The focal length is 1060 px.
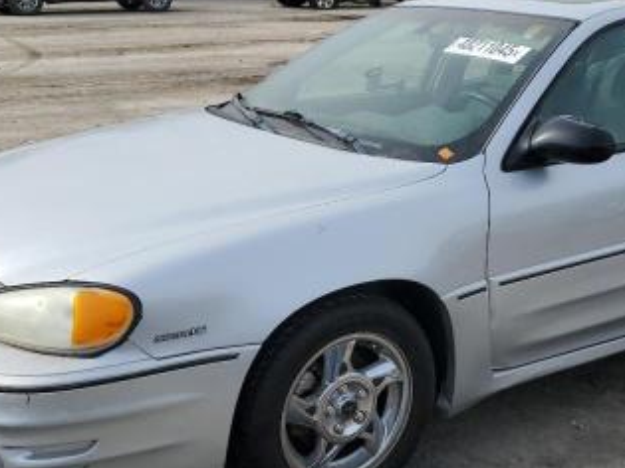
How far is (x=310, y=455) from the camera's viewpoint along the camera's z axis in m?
3.31

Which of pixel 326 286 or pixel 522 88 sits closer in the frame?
pixel 326 286

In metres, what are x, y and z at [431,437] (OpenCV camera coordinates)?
(0.45, 0.76, 3.93)

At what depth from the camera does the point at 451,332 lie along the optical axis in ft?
11.3

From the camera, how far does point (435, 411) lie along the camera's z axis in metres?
3.79

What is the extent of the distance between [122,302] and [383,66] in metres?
1.81

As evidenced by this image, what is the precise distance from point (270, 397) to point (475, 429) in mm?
1222

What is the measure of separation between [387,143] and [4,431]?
159 centimetres

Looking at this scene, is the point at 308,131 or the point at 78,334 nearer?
the point at 78,334

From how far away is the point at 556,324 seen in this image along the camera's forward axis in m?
3.72

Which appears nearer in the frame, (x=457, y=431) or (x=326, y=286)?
(x=326, y=286)

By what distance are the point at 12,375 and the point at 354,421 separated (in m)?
1.06

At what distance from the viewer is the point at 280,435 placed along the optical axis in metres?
3.14

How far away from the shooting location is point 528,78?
12.2 feet

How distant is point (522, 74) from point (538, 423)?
1340mm

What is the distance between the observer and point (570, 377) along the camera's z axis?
446 centimetres

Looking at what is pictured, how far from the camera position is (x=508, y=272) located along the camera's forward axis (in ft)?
11.6

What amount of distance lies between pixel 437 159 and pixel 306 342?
828mm

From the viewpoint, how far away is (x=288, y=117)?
13.4ft

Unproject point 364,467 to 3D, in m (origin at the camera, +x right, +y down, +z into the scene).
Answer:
(0.17, 0.75, 3.39)

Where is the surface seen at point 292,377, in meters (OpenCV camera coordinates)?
(-0.06, 0.42, 3.10)
